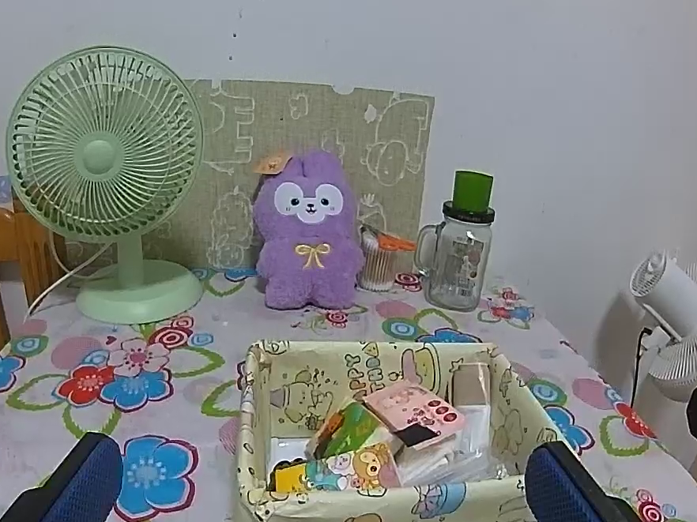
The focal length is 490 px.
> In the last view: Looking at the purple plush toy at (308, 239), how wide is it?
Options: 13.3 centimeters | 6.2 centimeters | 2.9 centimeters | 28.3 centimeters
13.3 centimeters
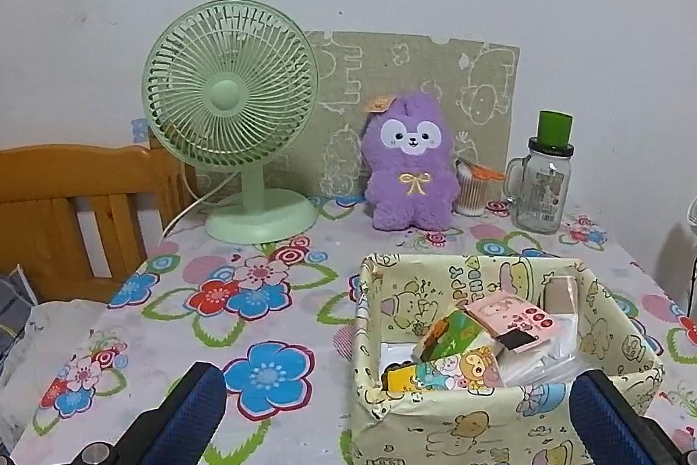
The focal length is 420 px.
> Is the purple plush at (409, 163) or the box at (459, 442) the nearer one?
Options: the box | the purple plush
the box
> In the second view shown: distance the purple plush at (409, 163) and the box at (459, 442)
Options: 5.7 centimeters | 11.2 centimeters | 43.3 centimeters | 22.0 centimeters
43.3 centimeters
